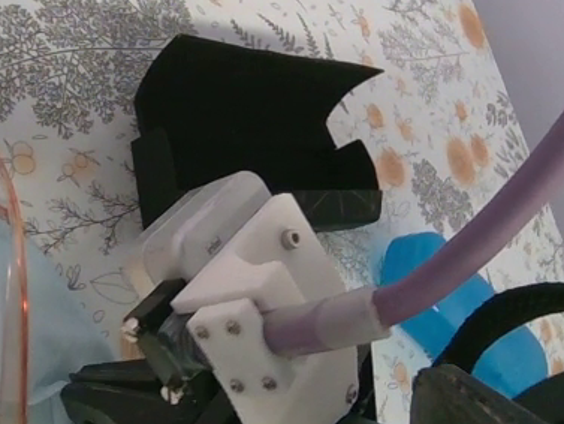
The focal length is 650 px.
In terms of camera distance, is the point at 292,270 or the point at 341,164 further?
the point at 341,164

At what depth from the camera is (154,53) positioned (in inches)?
13.60

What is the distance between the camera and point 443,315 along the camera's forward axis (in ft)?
1.403

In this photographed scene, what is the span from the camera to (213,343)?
0.147m

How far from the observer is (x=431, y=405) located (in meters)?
0.095

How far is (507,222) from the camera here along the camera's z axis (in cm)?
12.5

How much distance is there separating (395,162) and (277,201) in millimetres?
340

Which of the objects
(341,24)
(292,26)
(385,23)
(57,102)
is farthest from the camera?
(385,23)

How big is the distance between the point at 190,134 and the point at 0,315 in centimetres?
13.9

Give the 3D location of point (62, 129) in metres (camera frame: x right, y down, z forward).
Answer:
(-0.103, -0.038, 0.289)

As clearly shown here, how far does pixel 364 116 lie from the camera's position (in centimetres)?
48.4

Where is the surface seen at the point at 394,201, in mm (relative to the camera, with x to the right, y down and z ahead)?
(77, -8, 483)

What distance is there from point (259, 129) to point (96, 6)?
11.6 centimetres

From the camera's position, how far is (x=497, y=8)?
722 millimetres

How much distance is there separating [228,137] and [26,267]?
0.143 meters

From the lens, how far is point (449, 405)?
0.089m

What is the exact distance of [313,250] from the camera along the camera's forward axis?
178 mm

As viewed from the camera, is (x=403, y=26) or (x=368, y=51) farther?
(x=403, y=26)

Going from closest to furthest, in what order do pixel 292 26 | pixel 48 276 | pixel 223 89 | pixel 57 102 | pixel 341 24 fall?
pixel 48 276 → pixel 57 102 → pixel 223 89 → pixel 292 26 → pixel 341 24

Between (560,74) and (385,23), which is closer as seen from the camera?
(385,23)

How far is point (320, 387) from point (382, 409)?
0.250 meters

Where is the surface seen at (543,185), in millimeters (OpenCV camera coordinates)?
(45, -5, 124)

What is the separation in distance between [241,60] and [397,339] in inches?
8.62
